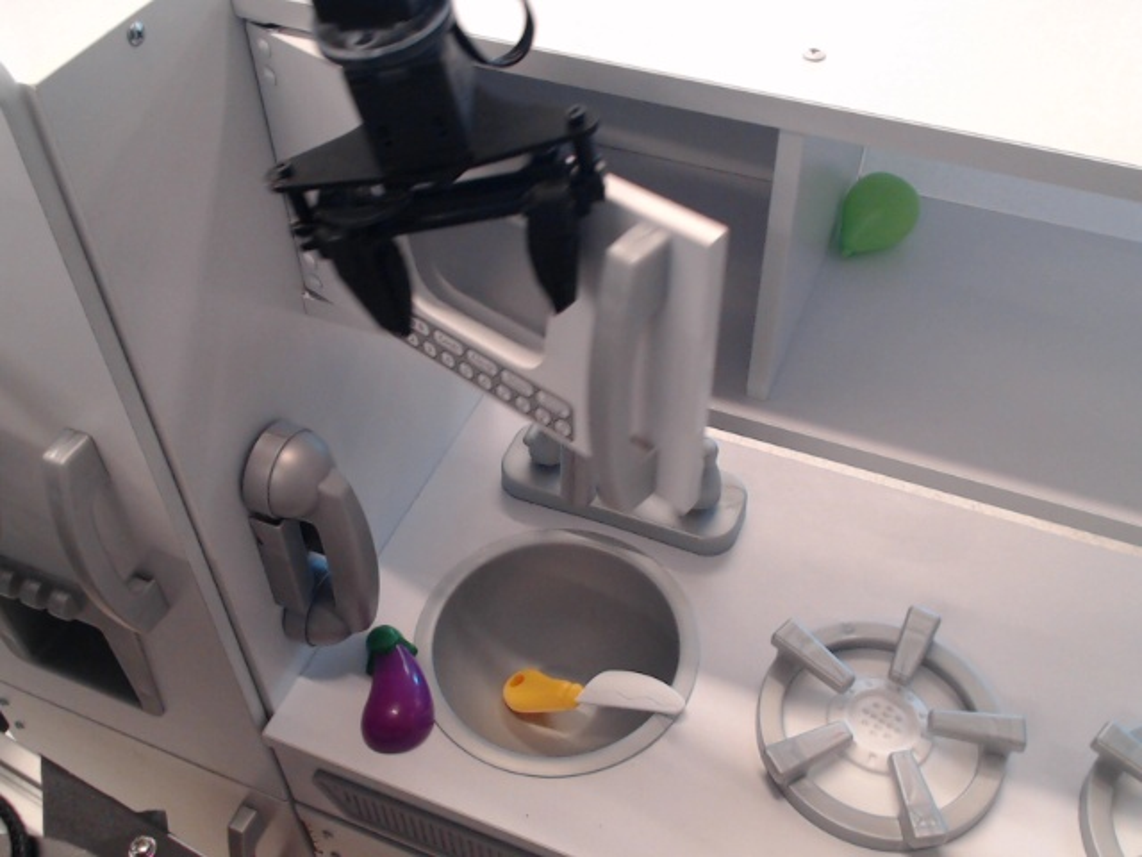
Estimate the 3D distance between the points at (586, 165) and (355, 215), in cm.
7.6
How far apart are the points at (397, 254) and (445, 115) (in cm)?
7.9
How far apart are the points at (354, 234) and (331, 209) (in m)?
0.012
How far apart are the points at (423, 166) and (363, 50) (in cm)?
4.4
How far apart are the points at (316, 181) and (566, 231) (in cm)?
7.8
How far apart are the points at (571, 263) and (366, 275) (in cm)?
6.7
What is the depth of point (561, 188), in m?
0.333
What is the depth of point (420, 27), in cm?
28.9
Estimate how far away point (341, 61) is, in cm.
29.1
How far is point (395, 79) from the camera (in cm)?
30.2
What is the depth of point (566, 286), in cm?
36.0
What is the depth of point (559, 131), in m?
0.326
